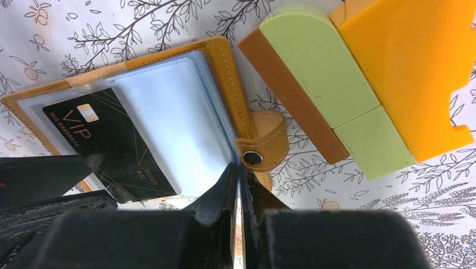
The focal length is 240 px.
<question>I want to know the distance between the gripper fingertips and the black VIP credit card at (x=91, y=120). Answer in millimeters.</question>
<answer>94</answer>
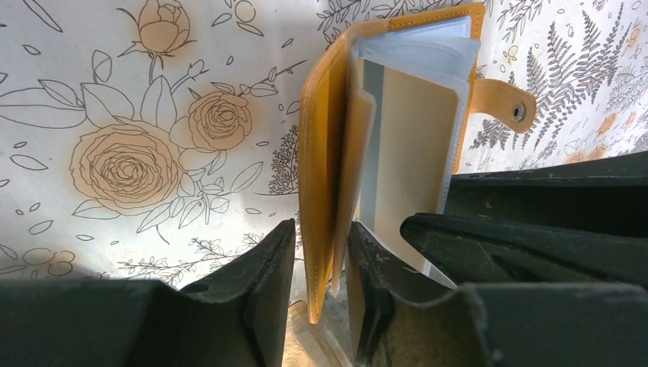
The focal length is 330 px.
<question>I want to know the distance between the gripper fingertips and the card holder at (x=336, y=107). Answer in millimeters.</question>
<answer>59</answer>
